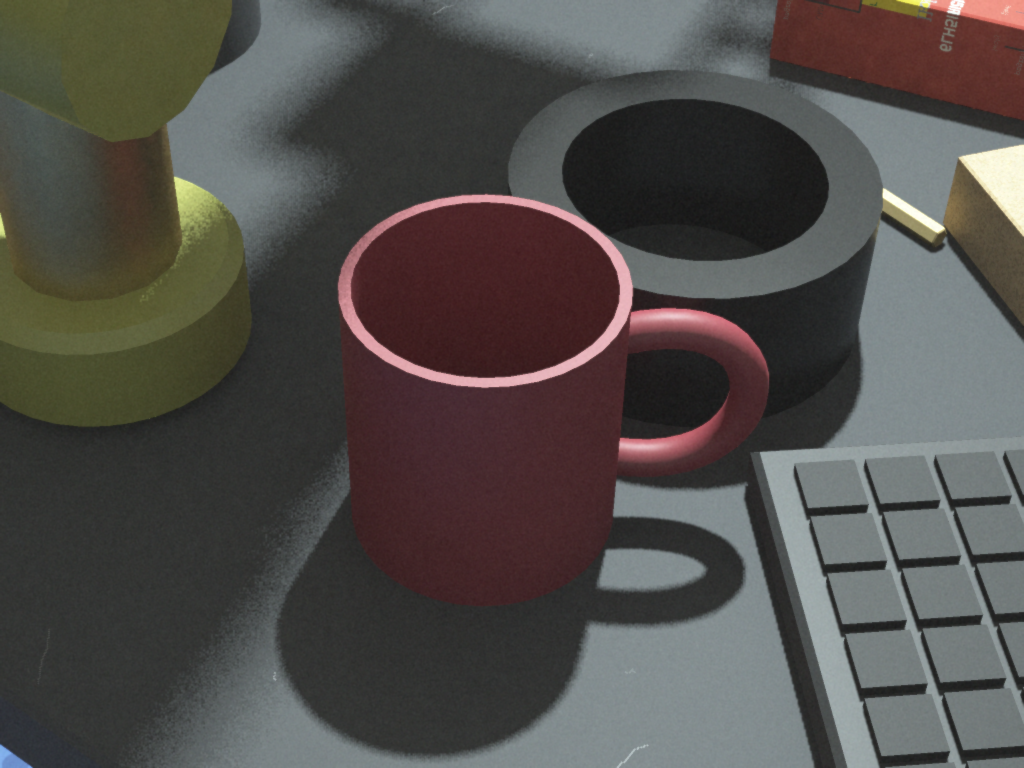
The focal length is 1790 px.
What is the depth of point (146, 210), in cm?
47.5
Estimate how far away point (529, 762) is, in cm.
42.2
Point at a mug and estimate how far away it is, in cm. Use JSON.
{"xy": [519, 444], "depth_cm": 41.6}
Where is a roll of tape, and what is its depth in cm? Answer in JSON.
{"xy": [731, 185], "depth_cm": 55.4}
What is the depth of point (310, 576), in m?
0.461
